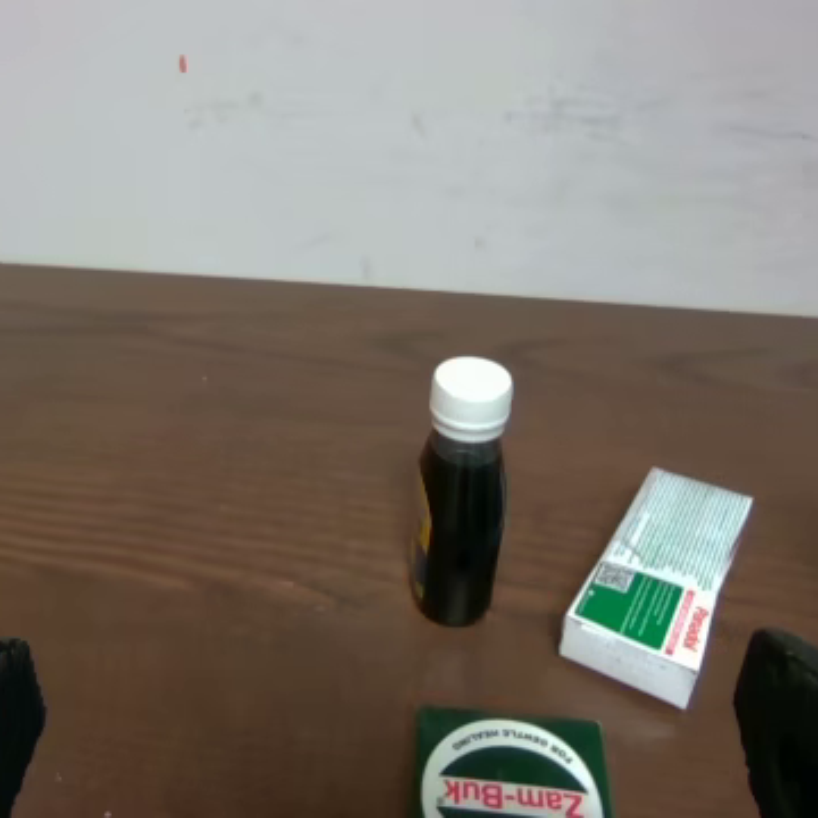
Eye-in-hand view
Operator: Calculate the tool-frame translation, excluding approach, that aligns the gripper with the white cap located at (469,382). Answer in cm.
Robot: The alignment correction needed for the white cap located at (469,382) in the tool frame is 3.6 cm to the right and 3.6 cm down.
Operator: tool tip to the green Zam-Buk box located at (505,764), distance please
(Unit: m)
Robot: 0.167 m.
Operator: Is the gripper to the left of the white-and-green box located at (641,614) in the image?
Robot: Yes.
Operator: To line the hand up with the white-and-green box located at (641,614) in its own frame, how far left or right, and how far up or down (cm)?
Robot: Move 10.6 cm to the right and 12.5 cm down.
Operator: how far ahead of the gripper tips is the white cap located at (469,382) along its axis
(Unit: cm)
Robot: 17.3 cm from the fingertips.
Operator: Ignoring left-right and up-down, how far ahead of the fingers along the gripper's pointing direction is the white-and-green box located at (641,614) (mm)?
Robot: Around 152 mm forward.
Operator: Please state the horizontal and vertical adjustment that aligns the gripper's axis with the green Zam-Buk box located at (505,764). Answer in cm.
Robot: To line the gripper up with the green Zam-Buk box located at (505,764) in its own frame, it should move 4.4 cm to the right and 13.3 cm down.
